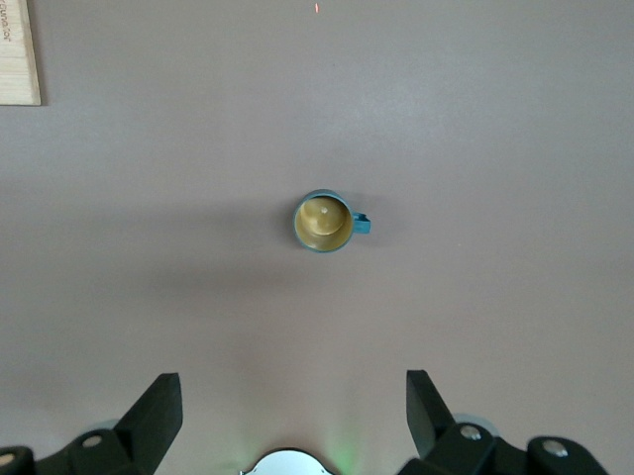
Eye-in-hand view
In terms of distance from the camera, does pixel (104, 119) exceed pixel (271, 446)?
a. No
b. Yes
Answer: a.
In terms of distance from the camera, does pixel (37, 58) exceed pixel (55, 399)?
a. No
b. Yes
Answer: a.
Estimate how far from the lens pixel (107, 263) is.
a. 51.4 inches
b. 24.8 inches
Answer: b.
